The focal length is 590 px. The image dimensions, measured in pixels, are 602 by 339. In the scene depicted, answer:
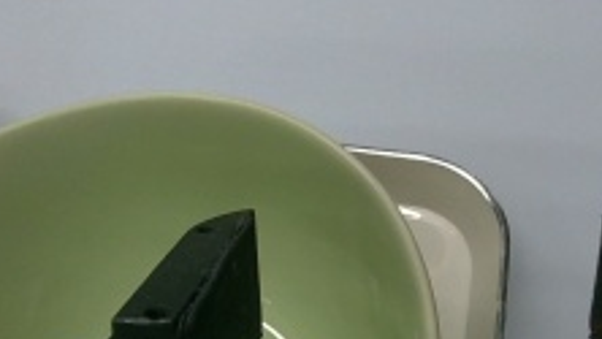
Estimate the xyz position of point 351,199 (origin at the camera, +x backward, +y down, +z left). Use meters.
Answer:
(-0.122, 0.006, -0.011)

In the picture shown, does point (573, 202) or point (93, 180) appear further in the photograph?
point (573, 202)

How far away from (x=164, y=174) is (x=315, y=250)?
4.2 centimetres

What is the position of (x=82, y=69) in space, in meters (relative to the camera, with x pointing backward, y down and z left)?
(-0.257, -0.040, 0.087)

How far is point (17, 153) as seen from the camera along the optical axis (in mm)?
140

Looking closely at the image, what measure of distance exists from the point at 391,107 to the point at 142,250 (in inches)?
4.21

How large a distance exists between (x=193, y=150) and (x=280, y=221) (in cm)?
2.6

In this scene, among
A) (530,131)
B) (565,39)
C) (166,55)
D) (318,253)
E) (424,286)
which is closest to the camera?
(424,286)

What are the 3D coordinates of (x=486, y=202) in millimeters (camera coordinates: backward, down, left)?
(-167, 10, -55)

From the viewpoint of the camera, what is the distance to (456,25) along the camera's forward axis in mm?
246

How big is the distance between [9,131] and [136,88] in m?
0.110

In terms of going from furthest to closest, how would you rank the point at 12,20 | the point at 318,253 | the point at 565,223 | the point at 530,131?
the point at 12,20
the point at 530,131
the point at 565,223
the point at 318,253

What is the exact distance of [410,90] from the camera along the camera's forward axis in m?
0.225

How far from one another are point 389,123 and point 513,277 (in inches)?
2.94

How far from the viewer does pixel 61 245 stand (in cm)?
15.1

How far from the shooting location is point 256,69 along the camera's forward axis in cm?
24.4

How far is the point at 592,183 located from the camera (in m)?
0.187

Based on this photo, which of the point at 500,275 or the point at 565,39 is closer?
the point at 500,275

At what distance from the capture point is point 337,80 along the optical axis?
23.4 centimetres

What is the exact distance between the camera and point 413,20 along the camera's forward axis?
25.2 centimetres

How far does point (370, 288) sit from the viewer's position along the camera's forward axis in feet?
0.407

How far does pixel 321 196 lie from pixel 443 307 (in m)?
0.061

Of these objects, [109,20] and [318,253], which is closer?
[318,253]
